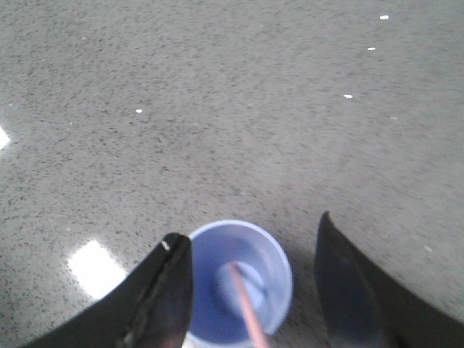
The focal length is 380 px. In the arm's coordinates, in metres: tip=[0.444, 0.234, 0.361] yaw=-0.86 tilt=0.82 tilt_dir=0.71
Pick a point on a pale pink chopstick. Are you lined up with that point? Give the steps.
Pale pink chopstick: at (252, 322)
Spot straight below the gripper: (254, 304)
Offset right in the image ~ -0.002 m
Offset up in the image ~ -0.013 m
Image right, in the arm's axes = (cos(yaw), sin(yaw)) = (cos(-0.86), sin(-0.86)) = (0.652, -0.758)
Image up, in the arm's axes = (-sin(yaw), cos(yaw)) = (0.758, 0.652)
Move = offset right * image right + offset up * image up = -0.002 * (0.652, -0.758) + (-0.013) * (0.758, 0.652) = (-0.011, -0.007) m
Target = tip + move = (0.444, 0.234) + (-0.011, -0.007) = (0.433, 0.227) m
Distance to move = sqrt((-0.011)**2 + (-0.007)**2) = 0.013 m
Lined up (within 0.02 m)? 0.013 < 0.02, so yes
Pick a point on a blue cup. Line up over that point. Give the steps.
Blue cup: at (221, 243)
Spot straight below the gripper: (254, 304)
Offset right in the image ~ -0.024 m
Offset up in the image ~ 0.043 m
Image right, in the arm's axes = (cos(yaw), sin(yaw)) = (cos(-0.86), sin(-0.86)) = (0.652, -0.758)
Image up, in the arm's axes = (-sin(yaw), cos(yaw)) = (0.758, 0.652)
Move = offset right * image right + offset up * image up = -0.024 * (0.652, -0.758) + 0.043 * (0.758, 0.652) = (0.017, 0.046) m
Target = tip + move = (0.444, 0.234) + (0.017, 0.046) = (0.461, 0.280) m
Distance to move = sqrt(0.017**2 + 0.046**2) = 0.049 m
Lined up before the move (within 0.02 m)? 0.049 >= 0.02, so no
